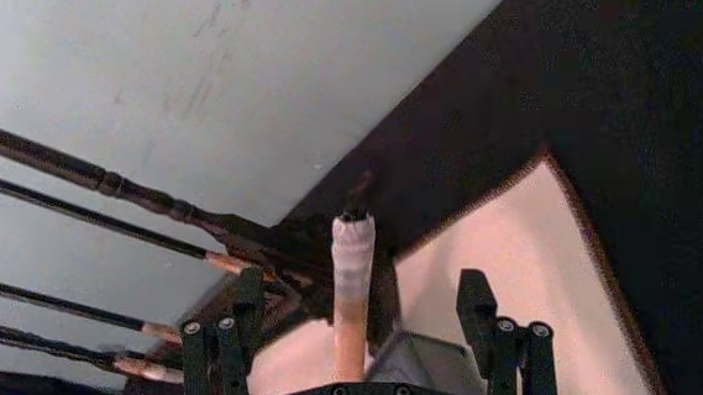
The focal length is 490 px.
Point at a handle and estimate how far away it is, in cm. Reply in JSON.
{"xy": [351, 279], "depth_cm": 17.6}
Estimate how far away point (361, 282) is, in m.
0.178
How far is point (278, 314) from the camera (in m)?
0.359
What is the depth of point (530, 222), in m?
0.268
